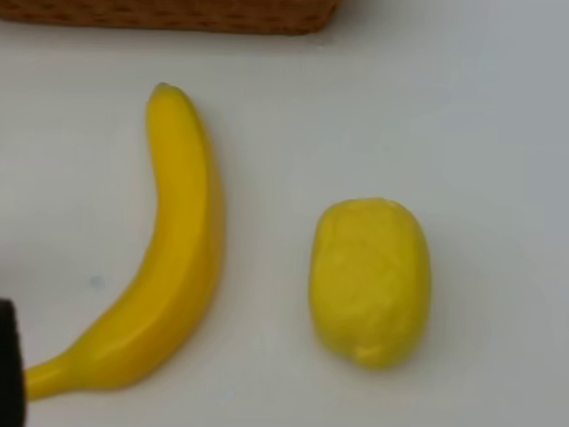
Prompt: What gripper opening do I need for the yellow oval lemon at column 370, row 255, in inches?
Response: Roughly 2.1 in

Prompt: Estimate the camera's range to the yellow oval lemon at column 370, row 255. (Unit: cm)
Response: Roughly 37.5 cm

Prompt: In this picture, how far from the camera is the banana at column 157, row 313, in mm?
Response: Roughly 385 mm

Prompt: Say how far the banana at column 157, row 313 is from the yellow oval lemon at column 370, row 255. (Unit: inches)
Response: Roughly 4.1 in

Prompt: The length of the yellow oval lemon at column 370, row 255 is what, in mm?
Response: Roughly 78 mm

